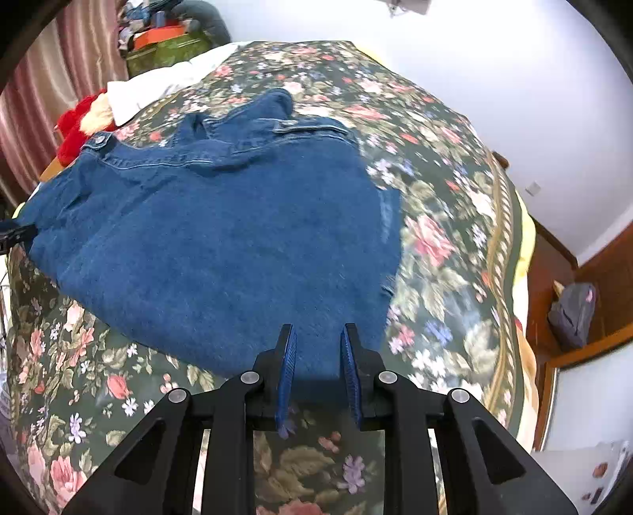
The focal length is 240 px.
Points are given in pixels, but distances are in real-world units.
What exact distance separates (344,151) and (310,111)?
0.447 ft

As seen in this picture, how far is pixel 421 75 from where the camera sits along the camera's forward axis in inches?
33.65

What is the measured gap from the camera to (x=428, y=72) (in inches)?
32.70

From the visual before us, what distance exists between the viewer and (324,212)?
19.3 centimetres

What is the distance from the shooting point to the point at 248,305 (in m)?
0.151

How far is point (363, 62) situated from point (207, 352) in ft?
2.226

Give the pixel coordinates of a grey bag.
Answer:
[571,312]

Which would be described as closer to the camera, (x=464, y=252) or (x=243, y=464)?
(x=243, y=464)

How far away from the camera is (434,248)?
21.6cm

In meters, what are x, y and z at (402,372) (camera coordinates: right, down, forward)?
(0.064, 0.081, 0.167)

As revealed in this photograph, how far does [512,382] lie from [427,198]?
212mm

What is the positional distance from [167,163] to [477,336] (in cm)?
37.5

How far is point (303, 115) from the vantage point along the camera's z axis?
0.276m

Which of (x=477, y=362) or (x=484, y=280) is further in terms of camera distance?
(x=484, y=280)

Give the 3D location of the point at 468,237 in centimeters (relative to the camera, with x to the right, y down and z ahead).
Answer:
(17.9, -3.5, 25.0)

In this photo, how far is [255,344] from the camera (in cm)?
13.9

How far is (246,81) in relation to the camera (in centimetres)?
39.5

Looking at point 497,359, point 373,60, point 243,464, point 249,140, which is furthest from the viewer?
point 373,60
